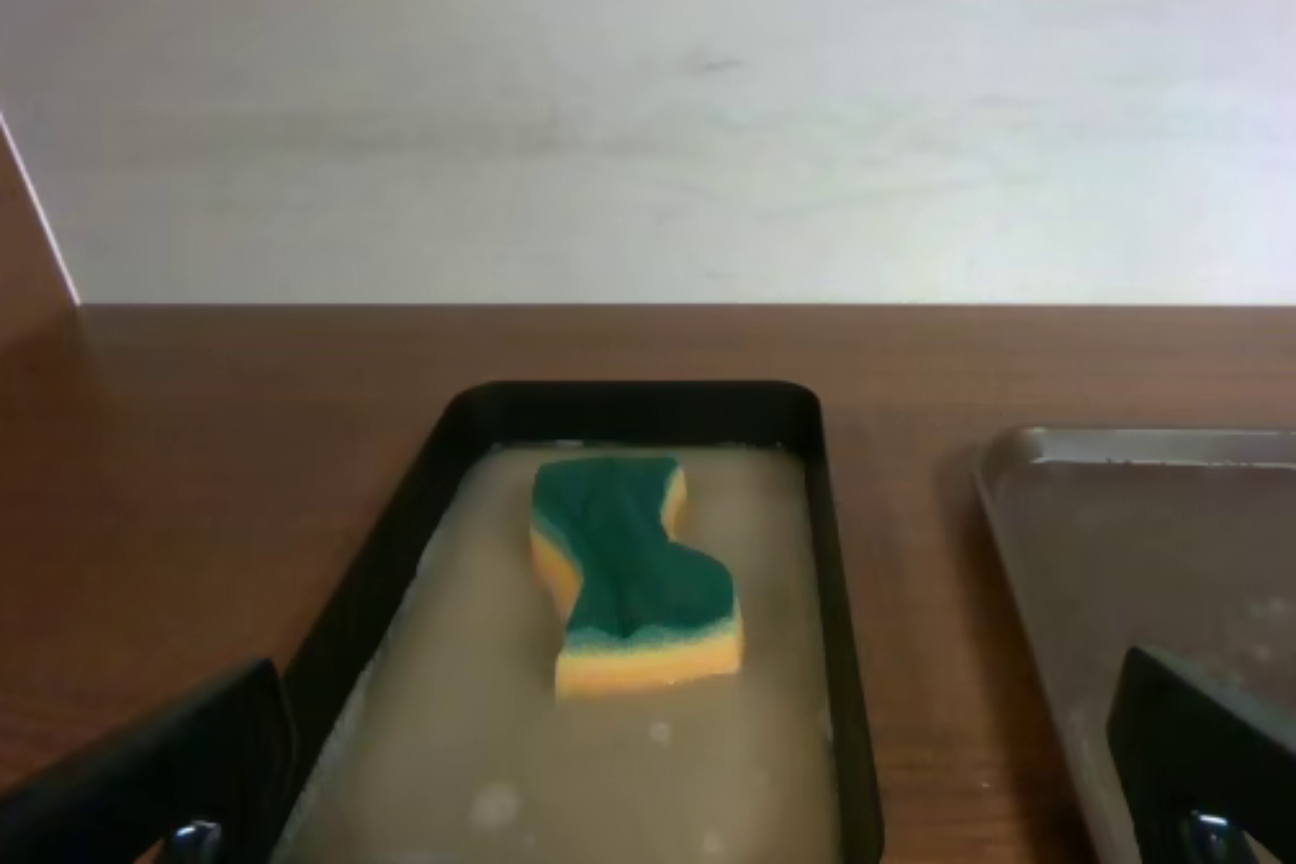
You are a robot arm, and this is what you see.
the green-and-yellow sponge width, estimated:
6.9 centimeters
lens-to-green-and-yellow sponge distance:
31.2 centimeters
